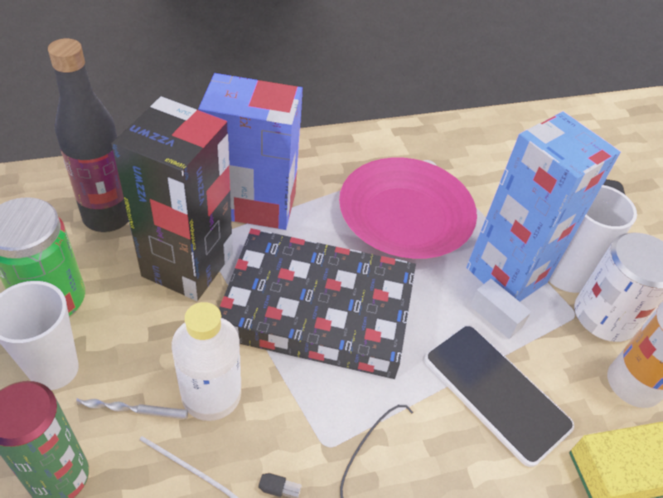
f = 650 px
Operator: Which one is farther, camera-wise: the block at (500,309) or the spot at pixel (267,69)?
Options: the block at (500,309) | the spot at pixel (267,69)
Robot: the spot at pixel (267,69)
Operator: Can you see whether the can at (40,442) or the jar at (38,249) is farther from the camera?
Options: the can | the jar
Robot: the jar
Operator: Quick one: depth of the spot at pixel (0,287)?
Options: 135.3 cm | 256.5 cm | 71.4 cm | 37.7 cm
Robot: 71.4 cm
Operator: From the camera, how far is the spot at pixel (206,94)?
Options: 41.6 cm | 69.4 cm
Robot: 69.4 cm
